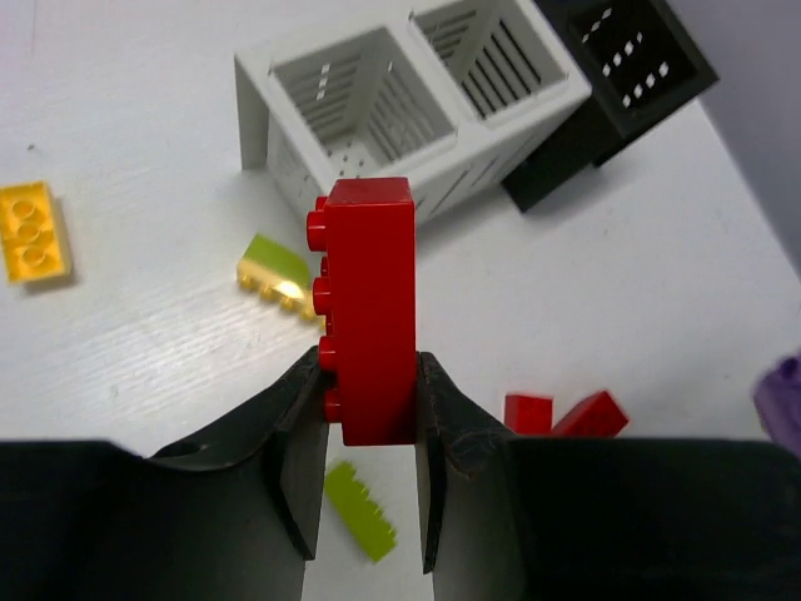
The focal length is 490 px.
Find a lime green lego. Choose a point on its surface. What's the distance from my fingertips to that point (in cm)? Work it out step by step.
Where the fingertips would meet: pixel (373, 360), depth ≈ 14.9 cm
Lime green lego: pixel (363, 516), depth ≈ 31.4 cm
Forward = object depth - fingertip depth = 31.4 - 14.9 = 16.5 cm
Right of the fingertips ≈ -1.2 cm
Down from the fingertips ≈ 11.9 cm
Straight-line distance = √(forward² + right² + down²) = √(16.5² + (-1.2)² + 11.9²) = 20.4 cm
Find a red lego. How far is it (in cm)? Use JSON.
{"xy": [363, 226], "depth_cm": 10.5}
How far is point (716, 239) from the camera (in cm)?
48.4
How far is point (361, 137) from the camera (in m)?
0.372
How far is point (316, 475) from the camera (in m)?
0.118
